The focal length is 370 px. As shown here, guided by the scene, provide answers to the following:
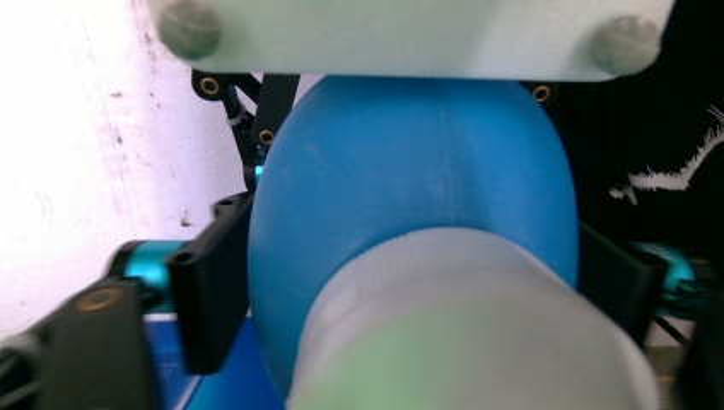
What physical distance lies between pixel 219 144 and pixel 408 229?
9.58 inches

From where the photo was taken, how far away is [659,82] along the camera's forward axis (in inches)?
12.40

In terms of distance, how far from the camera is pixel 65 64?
0.251 m

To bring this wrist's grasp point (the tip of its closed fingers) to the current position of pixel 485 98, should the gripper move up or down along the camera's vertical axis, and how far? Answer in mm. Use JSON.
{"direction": "up", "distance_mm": 29}

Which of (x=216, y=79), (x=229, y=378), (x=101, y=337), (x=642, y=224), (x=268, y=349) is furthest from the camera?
(x=642, y=224)

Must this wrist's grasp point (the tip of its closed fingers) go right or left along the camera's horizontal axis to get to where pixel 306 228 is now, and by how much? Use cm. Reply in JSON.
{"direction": "left", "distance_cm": 2.0}

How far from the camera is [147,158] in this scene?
274 mm

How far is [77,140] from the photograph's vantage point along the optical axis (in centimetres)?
26.6

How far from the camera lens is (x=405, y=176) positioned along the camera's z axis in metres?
0.069

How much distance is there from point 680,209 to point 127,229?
1.586ft

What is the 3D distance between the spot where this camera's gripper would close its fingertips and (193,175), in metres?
0.218

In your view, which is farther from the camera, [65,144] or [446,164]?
[65,144]

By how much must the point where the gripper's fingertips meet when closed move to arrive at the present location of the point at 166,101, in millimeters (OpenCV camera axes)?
(-150, -82, 150)

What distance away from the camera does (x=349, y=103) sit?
0.073m

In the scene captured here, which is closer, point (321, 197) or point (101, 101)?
point (321, 197)

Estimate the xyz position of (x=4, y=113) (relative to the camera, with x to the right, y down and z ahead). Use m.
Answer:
(-0.249, -0.064, 0.257)

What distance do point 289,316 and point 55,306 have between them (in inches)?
13.08

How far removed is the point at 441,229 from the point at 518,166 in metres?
0.021

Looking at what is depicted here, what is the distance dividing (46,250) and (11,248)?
25 mm

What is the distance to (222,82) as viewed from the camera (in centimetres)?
10.8

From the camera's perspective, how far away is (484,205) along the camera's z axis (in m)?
0.069

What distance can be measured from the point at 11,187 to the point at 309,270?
0.320 meters

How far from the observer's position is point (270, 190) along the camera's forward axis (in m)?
0.075

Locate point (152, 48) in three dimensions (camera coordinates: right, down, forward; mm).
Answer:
(-144, -108, 254)

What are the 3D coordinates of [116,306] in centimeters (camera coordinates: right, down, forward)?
(-4.2, 1.8, 6.3)

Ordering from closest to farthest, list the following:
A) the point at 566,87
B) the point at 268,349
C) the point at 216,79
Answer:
1. the point at 268,349
2. the point at 216,79
3. the point at 566,87

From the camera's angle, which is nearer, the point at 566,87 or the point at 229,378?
the point at 229,378
